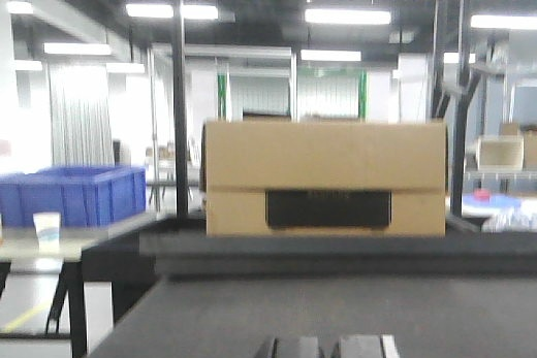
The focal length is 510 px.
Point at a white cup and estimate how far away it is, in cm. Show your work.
Location: (46, 222)
Edges: (46, 213), (46, 249)
Apparent span = 249 − 213 = 36 px
Actual span ≈ 9.6 cm
Distance from the camera = focal length × actual span ÷ apparent span = 510 × 9.6 ÷ 36 = 136.0 cm
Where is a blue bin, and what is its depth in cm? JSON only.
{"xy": [93, 196], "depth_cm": 143.8}
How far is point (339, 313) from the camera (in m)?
0.752
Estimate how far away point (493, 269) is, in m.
0.960
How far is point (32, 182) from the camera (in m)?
1.404
